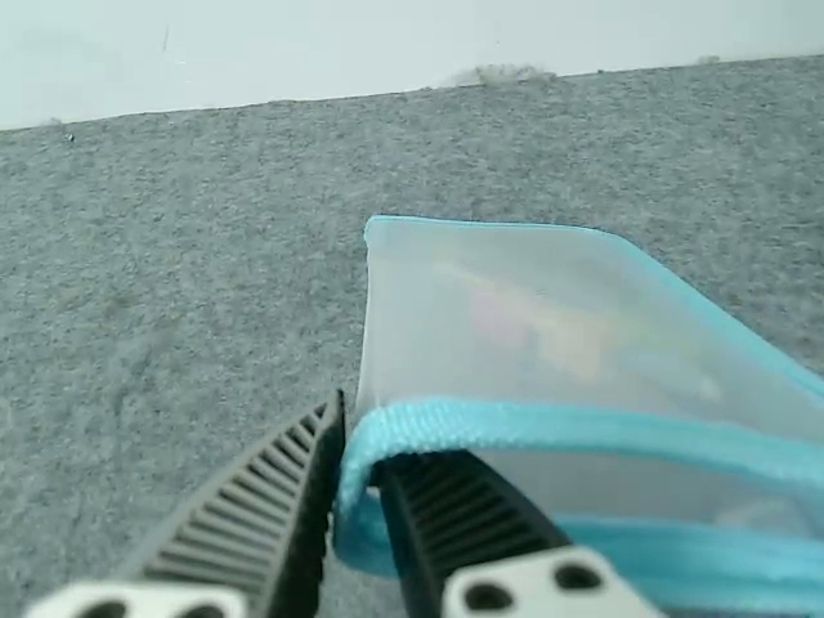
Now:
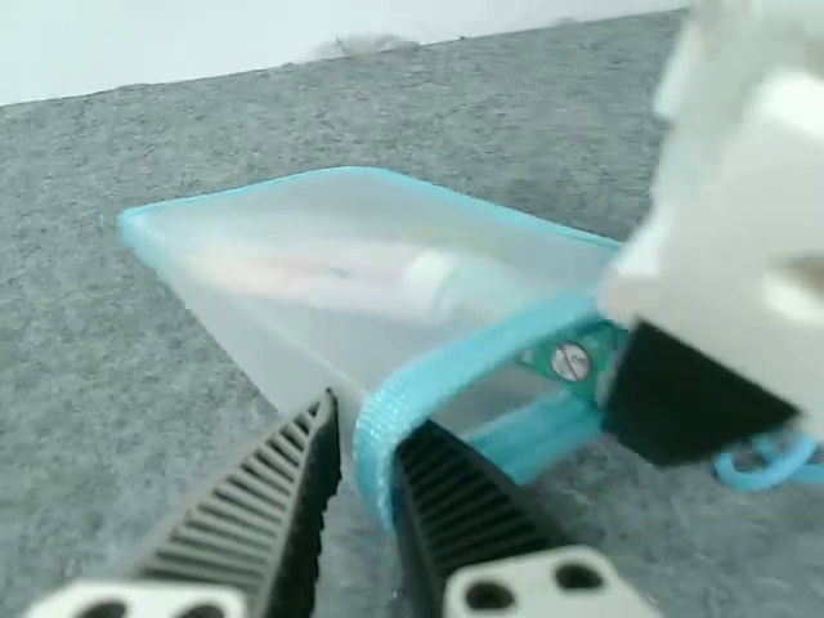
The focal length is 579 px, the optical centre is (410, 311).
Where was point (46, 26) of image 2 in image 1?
[213, 41]
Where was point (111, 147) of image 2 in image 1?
[261, 157]
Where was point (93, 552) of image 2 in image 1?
hidden
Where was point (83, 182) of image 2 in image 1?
[235, 188]
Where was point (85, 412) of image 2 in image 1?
[230, 402]
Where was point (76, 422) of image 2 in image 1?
[222, 410]
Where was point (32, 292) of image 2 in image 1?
[188, 286]
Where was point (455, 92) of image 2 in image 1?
[590, 125]
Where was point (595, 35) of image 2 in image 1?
[740, 76]
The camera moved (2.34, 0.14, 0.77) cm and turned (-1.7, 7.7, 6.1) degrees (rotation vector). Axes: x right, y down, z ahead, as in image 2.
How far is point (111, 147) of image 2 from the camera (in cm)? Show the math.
Same point in image 1: (261, 157)
Lens distortion: small
Corrected for the turn = (261, 157) rotated by (1.7, -7.7, -6.1) degrees = (155, 153)
Disparity in x = 155 - 111 = 44 px
Pixels from centre = 155 - 410 = -255 px
Depth = (focal length · move right - pixels from centre · move ahead) / disparity = (579 · 2.34 - (-255) · 0.77) / 44 = (1354.86 - (-196.35)) / 44 = 1551.21 / 44 = 35.3 cm
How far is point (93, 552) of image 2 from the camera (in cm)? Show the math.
Same point in image 1: hidden, so can't triangulate
Estimated depth ≈ 19.3 cm
